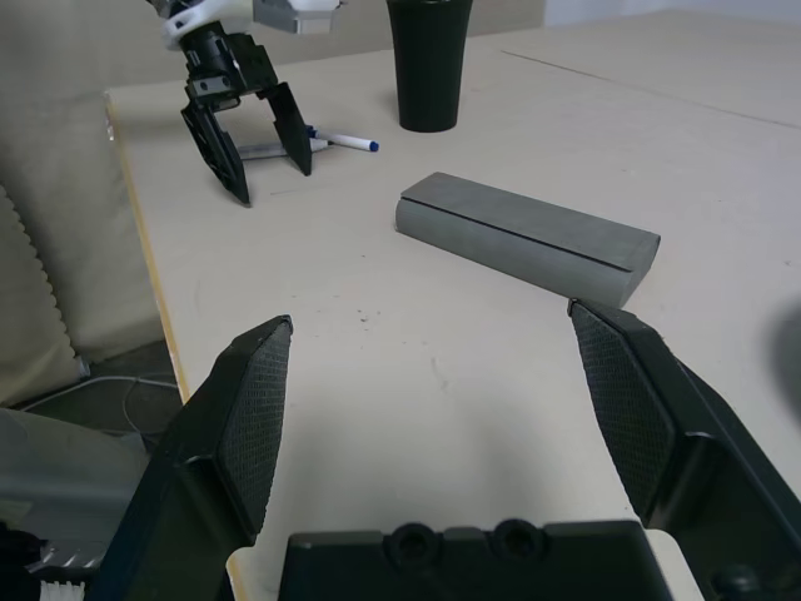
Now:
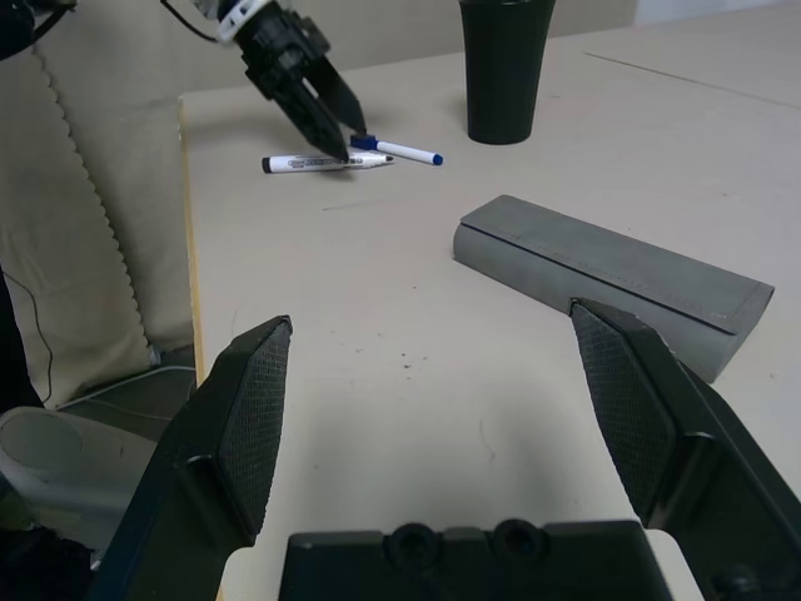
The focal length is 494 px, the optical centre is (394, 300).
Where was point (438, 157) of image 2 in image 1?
[374, 144]
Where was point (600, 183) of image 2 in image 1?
[520, 163]
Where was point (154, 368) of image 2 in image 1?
[84, 380]
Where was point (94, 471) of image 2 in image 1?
[47, 463]
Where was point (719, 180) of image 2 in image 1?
[618, 159]
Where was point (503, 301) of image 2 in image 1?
[443, 263]
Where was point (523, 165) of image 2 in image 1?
[452, 150]
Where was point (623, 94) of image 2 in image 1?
[536, 88]
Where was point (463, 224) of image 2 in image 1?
[404, 198]
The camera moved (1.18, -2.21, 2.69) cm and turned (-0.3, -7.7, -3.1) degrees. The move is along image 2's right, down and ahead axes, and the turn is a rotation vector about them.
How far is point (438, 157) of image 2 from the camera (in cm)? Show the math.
Same point in image 1: (374, 144)
Lens distortion: small
With the camera's turn undone = (374, 144) rotated by (0.3, 7.7, 3.1) degrees = (449, 141)
Shift in y = 141 − 157 = -16 px
Pixels from centre = 141 − 300 = -159 px
Depth = (focal length × move down − pixels from centre × move ahead) ÷ shift = (494 × (-2.21) − (-159) × 2.69) ÷ (-16) = (-1091.74 − (-427.71)) ÷ (-16) = -664.03 ÷ (-16) = 41.5 cm
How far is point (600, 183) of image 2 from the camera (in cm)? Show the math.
Same point in image 1: (520, 163)
Lens distortion: small
With the camera's turn undone = (520, 163) rotated by (0.3, 7.7, 3.1) degrees = (602, 163)
Shift in y = 163 − 183 = -20 px
Pixels from centre = 163 − 300 = -137 px
Depth = (focal length × move down − pixels from centre × move ahead) ÷ shift = (494 × (-2.21) − (-137) × 2.69) ÷ (-20) = (-1091.74 − (-368.53)) ÷ (-20) = -723.21 ÷ (-20) = 36.2 cm
